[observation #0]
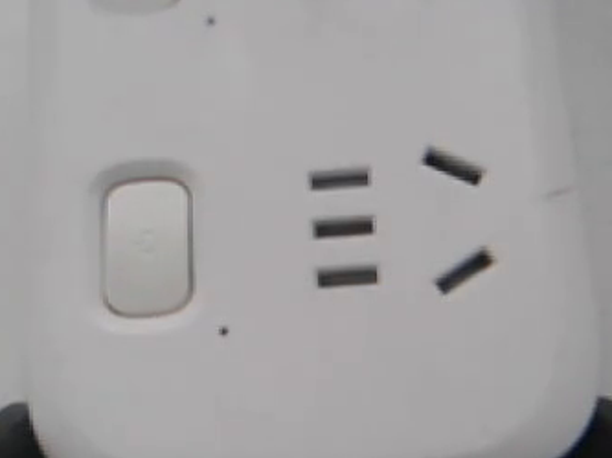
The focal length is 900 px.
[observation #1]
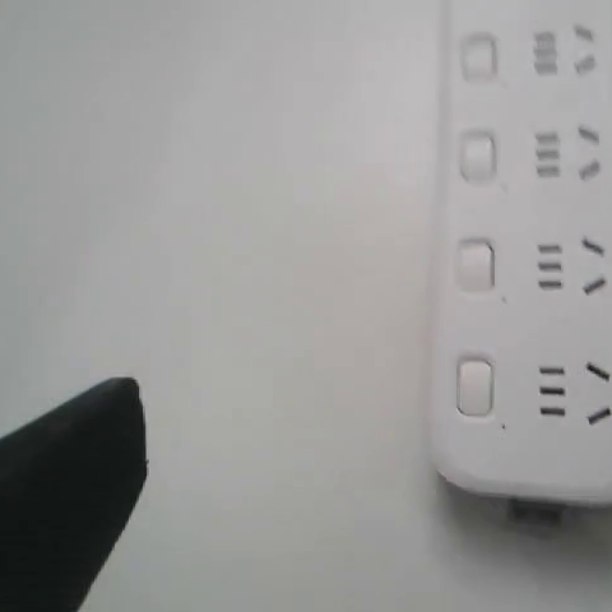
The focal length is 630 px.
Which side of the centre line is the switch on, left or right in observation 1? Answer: right
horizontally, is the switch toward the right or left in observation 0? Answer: left
